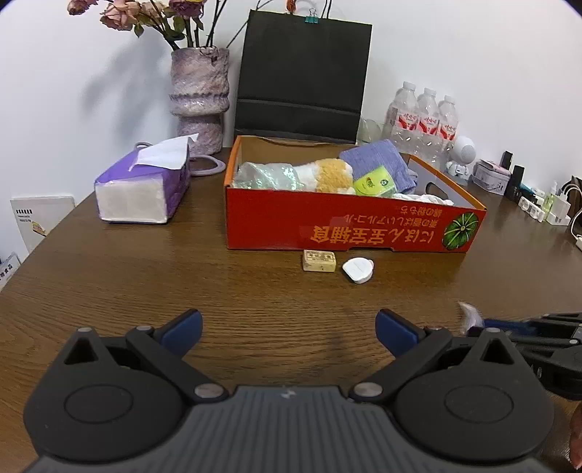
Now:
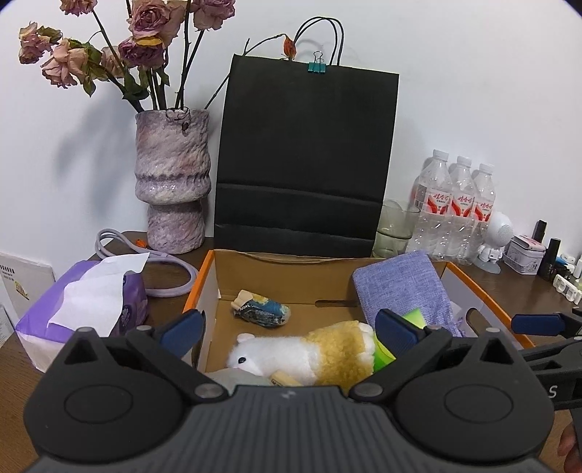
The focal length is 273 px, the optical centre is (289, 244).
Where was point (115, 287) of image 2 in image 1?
[180, 146]
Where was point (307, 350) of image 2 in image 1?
[311, 167]
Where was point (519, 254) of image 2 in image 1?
[485, 174]
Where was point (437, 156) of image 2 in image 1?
[406, 86]
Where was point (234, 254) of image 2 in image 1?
[255, 138]
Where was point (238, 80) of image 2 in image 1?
[254, 27]
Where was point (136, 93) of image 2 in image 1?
[174, 35]
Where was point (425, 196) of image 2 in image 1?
[396, 115]
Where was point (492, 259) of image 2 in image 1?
[459, 174]
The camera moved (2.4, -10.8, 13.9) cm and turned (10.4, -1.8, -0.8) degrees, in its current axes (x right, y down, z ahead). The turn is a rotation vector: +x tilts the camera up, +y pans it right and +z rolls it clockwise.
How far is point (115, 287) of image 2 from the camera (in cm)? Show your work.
Same point in image 1: (180, 146)
Lens distortion: too large to triangulate
Depth by eye: about 20.1 cm
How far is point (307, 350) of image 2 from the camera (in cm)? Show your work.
Same point in image 1: (311, 167)
Lens distortion: too large to triangulate
Depth by eye: about 18.1 cm
